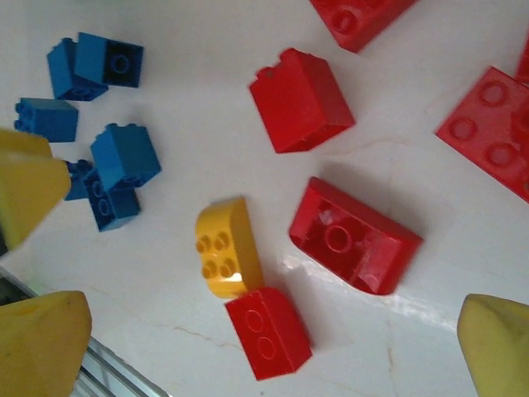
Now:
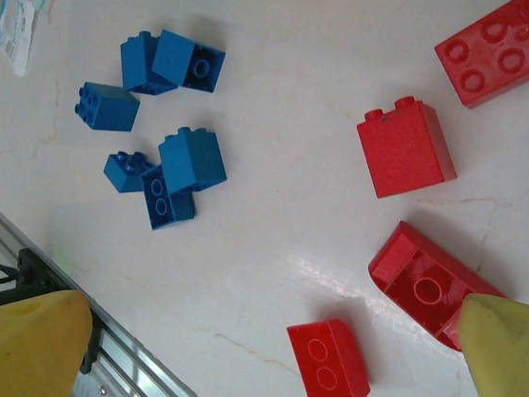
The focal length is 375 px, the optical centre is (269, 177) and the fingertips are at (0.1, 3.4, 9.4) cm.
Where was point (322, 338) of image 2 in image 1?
[256, 308]
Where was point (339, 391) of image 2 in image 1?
[278, 359]
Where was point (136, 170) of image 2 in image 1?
[79, 176]
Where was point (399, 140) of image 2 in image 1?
[285, 91]
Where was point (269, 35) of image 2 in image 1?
[179, 21]
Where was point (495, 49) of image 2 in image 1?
out of view
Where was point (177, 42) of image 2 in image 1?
[92, 41]
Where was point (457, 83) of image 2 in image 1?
[331, 27]
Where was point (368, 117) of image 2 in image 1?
[259, 76]
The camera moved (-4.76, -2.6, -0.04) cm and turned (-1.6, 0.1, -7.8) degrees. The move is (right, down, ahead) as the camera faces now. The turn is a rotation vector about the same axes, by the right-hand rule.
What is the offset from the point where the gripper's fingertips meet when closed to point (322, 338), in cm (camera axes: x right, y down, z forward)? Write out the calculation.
Match in image 1: (256, 308)
Lens distortion: small
Without the rotation = (256, 308) rotated by (1.6, -0.1, 7.8) degrees = (239, 293)
Disparity in x = 239 - 322 = -83 px
Pixels from centre = 239 - 269 = -30 px
Depth = (focal length × move right - pixels from centre × move ahead) / disparity = (375 × (-4.76) - (-30) × (-0.04)) / (-83) = (-1785 - 1.2) / (-83) = -1786.2 / (-83) = 21.5 cm
Right of the camera = (x - centre x) × depth / focal length = (322 - 269) × 21.5 / 375 = 3.0 cm
Down from the camera = (y - centre y) × depth / focal length = (338 - 177) × 21.5 / 375 = 9.2 cm
From the fingertips = (right, down, depth) - fingertips = (3.0, 9.2, 21.5) - (0.1, 3.4, 9.4) = (2.9, 5.8, 12.1) cm
Would closing now pinch that exact spot? no
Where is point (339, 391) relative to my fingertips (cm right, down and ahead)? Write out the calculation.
Match in image 1: (278, 359)
Lens distortion: small
Without the rotation = (278, 359) rotated by (1.6, -0.1, 7.8) degrees = (253, 346)
Disparity in x = 253 - 339 = -86 px
Pixels from centre = 253 - 269 = -16 px
Depth = (focal length × move right - pixels from centre × move ahead) / disparity = (375 × (-4.76) - (-16) × (-0.04)) / (-86) = (-1785 - 0.64) / (-86) = -1785.64 / (-86) = 20.8 cm
Right of the camera ≈ 3.9 cm
Down from the camera ≈ 12.1 cm
From the fingertips = (right, down, depth) - fingertips = (3.9, 12.1, 20.8) - (0.1, 3.4, 9.4) = (3.8, 8.7, 11.4) cm
Would closing now pinch that exact spot? no
